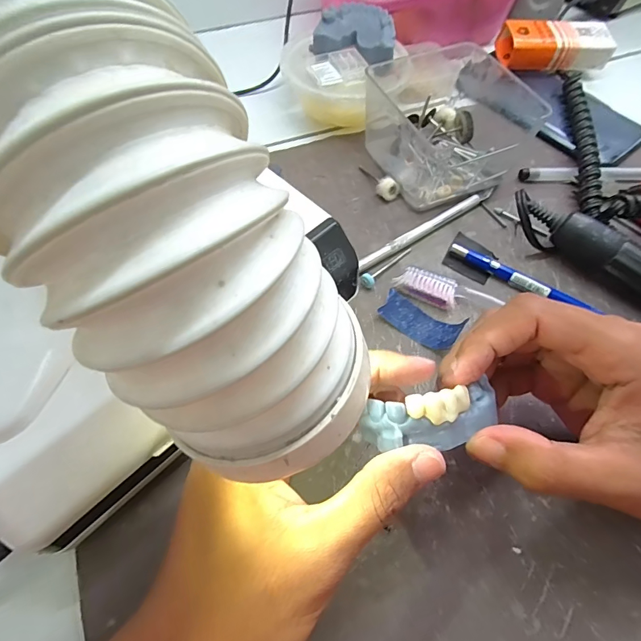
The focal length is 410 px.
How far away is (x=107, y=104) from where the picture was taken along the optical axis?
6.0 centimetres

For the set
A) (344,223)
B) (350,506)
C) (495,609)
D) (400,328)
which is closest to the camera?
(350,506)

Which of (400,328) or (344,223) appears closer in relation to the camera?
(400,328)

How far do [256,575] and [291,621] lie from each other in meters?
0.018

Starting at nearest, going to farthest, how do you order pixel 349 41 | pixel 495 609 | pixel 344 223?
pixel 495 609 < pixel 344 223 < pixel 349 41

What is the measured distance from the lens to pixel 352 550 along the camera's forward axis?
13.4 centimetres

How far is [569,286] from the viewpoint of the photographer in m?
0.275

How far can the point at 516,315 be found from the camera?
0.158 meters

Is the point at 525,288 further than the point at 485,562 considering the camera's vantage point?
Yes

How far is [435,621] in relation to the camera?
0.185 metres

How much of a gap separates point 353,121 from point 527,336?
0.256 metres

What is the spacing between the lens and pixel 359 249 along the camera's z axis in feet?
0.926

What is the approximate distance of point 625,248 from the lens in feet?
0.835

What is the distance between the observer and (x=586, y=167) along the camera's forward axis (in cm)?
31.0

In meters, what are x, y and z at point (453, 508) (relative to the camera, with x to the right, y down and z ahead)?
(0.068, 0.096, 0.207)

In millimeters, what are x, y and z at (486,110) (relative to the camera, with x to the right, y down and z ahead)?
(148, -187, 360)

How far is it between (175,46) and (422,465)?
14.2 cm

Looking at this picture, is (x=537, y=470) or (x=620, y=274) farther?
(x=620, y=274)

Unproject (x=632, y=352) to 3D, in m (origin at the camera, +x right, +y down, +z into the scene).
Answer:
(0.116, 0.012, 0.150)

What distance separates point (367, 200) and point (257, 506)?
23.8 centimetres

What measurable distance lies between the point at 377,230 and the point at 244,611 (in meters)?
0.239

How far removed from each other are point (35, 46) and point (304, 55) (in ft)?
1.066

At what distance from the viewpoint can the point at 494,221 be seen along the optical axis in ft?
0.988
